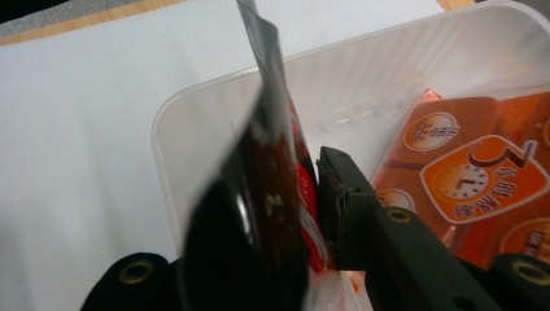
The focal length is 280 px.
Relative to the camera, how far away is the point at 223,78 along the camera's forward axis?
0.485 ft

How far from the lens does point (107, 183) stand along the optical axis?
0.713 ft

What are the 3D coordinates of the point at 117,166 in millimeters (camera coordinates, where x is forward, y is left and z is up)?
(222, 124, -8)

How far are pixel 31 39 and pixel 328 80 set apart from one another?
0.929 ft

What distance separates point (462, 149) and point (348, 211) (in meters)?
0.13

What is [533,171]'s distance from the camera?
0.445 feet

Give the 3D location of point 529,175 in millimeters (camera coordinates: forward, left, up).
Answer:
(136, -124, -9)

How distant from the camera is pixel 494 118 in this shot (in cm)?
16.9

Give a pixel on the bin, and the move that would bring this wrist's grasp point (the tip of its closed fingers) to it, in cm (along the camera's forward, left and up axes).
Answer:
(195, 110), offset (4.3, 5.2, 3.3)

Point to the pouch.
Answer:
(273, 195)

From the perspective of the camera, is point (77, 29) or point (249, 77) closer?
point (249, 77)

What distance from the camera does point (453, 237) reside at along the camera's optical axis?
14.1cm

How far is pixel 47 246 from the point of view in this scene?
0.20m

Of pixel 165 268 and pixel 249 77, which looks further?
pixel 249 77

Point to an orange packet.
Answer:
[479,175]

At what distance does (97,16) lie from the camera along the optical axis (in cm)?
28.0

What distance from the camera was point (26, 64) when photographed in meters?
0.25

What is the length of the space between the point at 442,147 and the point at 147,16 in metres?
0.28

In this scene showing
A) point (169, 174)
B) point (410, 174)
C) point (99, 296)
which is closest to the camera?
point (99, 296)

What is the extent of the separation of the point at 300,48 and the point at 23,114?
248 millimetres
